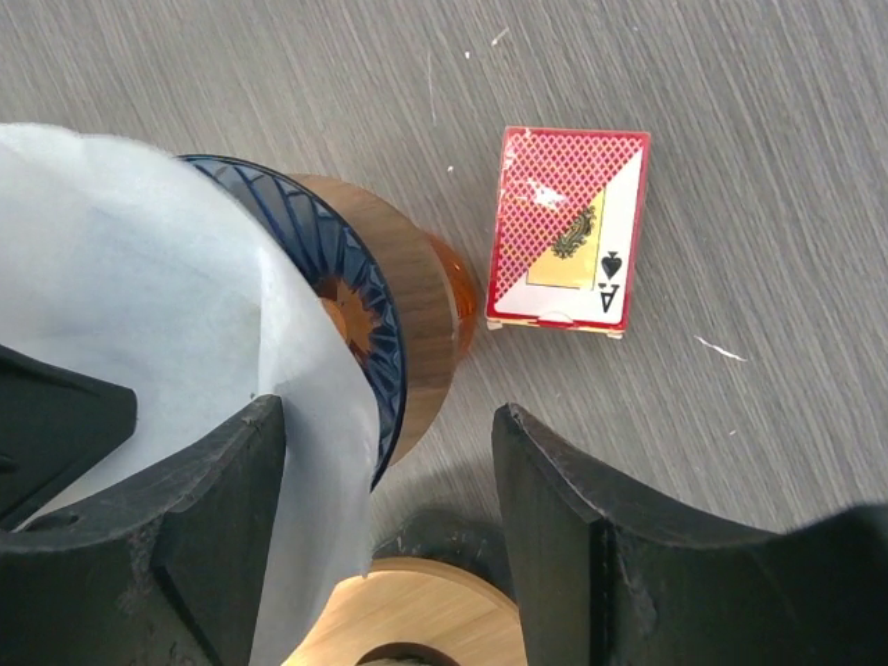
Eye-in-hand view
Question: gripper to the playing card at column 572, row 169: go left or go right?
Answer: right

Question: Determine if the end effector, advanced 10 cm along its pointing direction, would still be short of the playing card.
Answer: Yep

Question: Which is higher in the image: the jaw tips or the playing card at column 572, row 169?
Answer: The playing card at column 572, row 169

